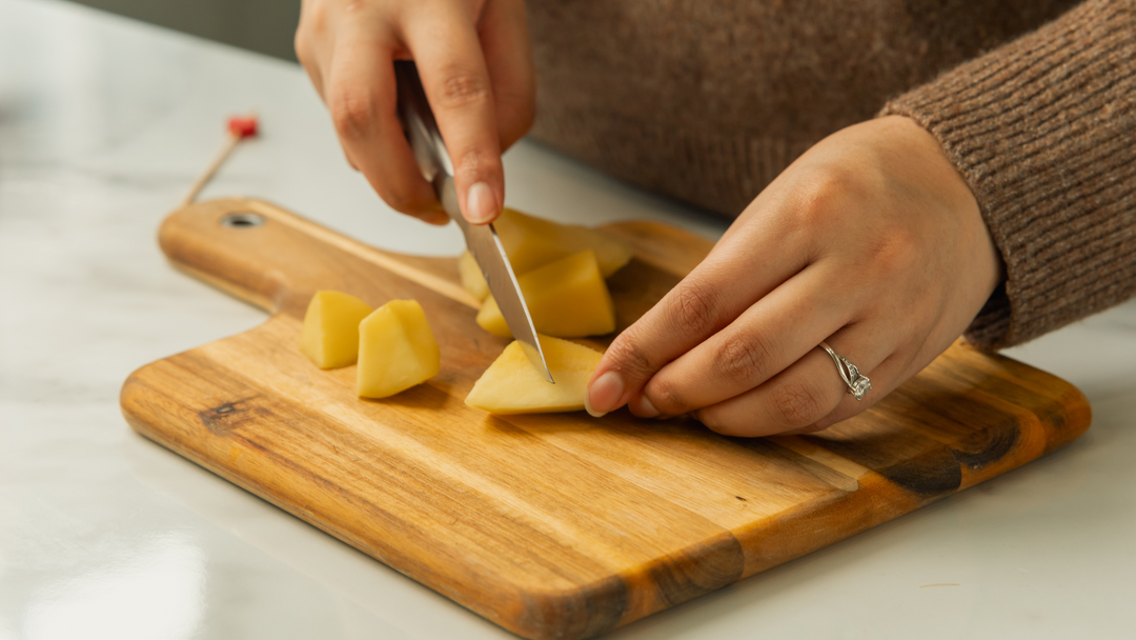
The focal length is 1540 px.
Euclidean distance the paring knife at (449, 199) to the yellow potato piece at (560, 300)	5.4 centimetres
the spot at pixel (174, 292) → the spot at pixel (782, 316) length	26.7 centimetres
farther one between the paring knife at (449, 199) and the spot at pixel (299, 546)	the paring knife at (449, 199)
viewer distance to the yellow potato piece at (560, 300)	54.6 centimetres
